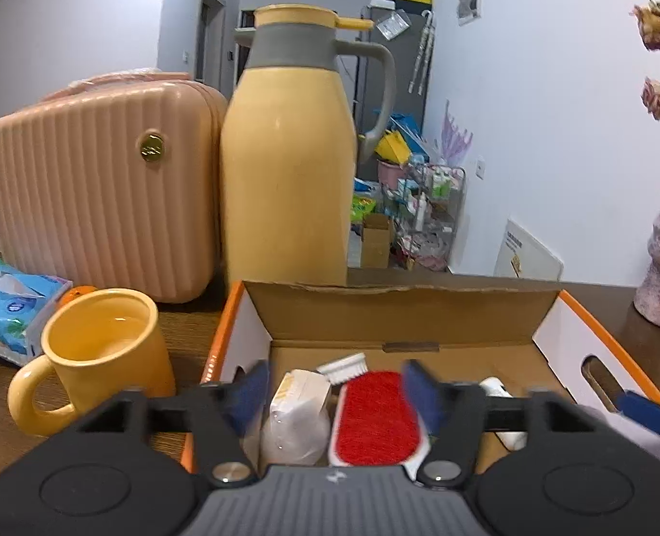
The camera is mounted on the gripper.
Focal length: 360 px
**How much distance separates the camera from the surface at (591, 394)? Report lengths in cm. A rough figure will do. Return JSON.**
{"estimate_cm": 25}

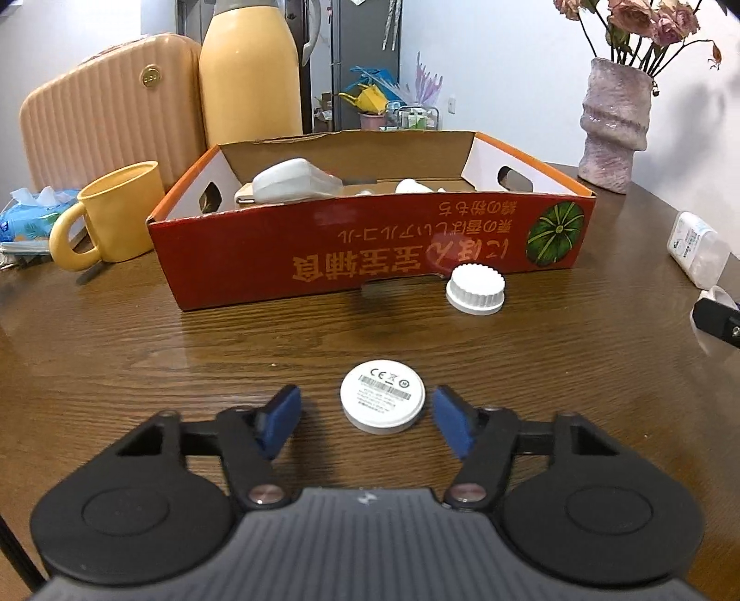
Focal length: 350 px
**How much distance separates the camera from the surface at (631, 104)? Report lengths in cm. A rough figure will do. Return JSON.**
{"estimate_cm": 37}

